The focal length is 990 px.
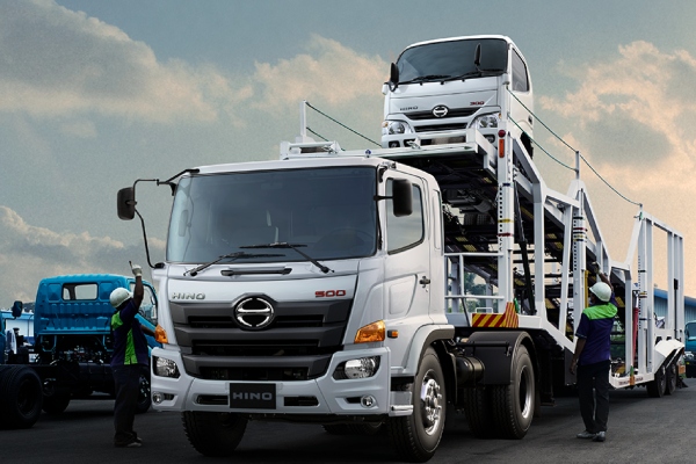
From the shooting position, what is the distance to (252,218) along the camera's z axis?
8859 mm

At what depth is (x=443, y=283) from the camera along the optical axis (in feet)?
32.0

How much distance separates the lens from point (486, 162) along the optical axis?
460 inches

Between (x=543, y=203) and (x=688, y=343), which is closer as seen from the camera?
(x=543, y=203)

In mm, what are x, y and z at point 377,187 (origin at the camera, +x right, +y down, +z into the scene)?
(257, -389, 8594)

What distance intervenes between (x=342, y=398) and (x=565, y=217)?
23.1ft

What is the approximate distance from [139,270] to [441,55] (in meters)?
5.72

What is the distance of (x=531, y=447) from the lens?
10.5 m

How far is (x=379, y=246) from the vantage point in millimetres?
8445

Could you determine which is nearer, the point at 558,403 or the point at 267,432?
the point at 267,432

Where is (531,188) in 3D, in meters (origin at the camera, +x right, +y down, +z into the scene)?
(2.42, -0.57, 12.99)

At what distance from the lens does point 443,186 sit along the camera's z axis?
501 inches

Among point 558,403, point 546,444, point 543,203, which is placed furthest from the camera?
point 558,403

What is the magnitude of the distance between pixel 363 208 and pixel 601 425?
438 cm

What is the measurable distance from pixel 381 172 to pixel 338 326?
144 cm

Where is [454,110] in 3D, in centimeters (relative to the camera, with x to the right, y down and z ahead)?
(142, -162, 1320)

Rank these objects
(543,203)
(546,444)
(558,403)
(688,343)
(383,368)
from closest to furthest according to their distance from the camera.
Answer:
(383,368), (546,444), (543,203), (558,403), (688,343)

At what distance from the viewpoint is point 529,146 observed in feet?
45.7

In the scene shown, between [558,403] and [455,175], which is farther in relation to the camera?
[558,403]

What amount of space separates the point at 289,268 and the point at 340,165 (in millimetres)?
1110

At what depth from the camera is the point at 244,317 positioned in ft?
27.5

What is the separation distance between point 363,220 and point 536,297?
4.96m

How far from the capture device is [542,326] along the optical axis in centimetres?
1209
